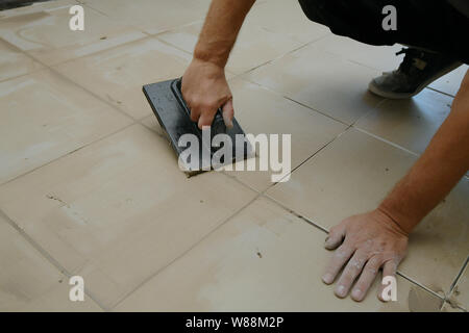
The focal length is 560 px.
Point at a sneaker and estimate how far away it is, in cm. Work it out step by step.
Position in the image: (412, 74)
Edges: (371, 92), (453, 59)
Size in pixels = sqrt((453 - 371)**2 + (92 - 59)**2) = 88 px
True size ~ 22.3 cm
Distance from the camera = focal length * true size / size in pixels = 560 * 22.3 / 88 = 141.9 cm
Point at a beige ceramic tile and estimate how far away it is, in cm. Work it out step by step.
Position in the image: (252, 271)
Edges: (118, 308), (430, 296)
Size in pixels = sqrt((430 - 118)**2 + (308 - 296)**2) = 312 px
True size ~ 54.5 cm
Distance from the camera = focal length * true size / size in pixels = 560 * 54.5 / 312 = 97.8 cm
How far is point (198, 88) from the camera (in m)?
1.15
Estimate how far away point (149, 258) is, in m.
0.98
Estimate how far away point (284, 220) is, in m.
1.06
